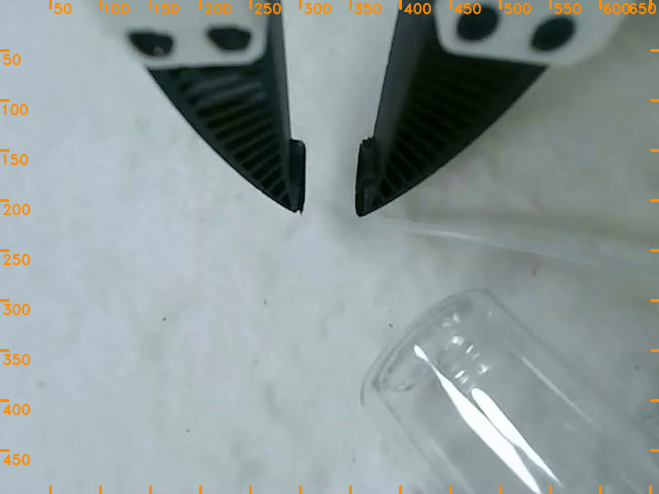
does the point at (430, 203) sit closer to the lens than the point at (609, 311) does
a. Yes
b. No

b. No

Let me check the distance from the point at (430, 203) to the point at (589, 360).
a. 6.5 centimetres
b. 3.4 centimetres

a. 6.5 centimetres

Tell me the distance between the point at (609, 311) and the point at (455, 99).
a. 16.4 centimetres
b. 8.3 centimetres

b. 8.3 centimetres

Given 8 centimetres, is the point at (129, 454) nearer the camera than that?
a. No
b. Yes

a. No

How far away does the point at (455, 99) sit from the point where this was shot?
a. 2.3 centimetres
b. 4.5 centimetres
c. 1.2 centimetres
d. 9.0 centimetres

d. 9.0 centimetres

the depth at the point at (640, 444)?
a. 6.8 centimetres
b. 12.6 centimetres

b. 12.6 centimetres

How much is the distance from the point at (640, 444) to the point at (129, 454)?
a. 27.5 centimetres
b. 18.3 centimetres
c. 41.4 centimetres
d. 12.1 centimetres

b. 18.3 centimetres

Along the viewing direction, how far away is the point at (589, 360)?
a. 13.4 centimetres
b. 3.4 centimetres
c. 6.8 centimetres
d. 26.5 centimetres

a. 13.4 centimetres

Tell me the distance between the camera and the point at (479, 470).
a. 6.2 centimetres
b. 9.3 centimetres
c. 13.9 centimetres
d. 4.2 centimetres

c. 13.9 centimetres

